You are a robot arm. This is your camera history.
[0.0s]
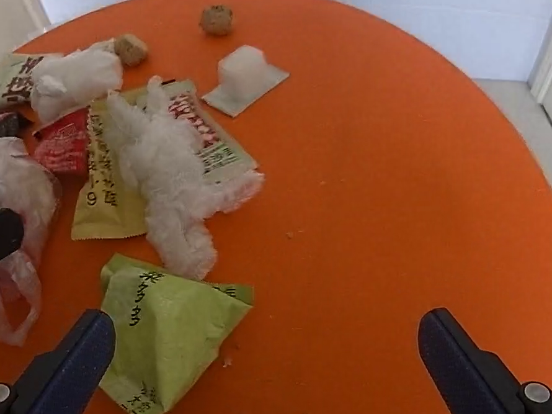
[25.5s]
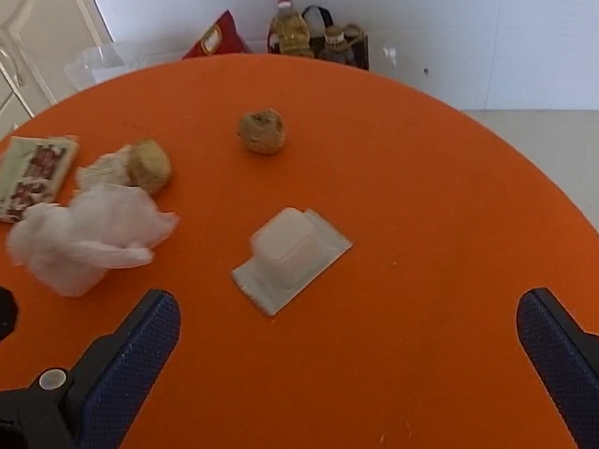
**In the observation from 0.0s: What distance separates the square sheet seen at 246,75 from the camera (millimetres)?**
207 millimetres

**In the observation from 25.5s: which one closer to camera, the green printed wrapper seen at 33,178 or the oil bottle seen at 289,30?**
the green printed wrapper

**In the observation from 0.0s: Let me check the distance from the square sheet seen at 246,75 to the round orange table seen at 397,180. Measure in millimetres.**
101 millimetres

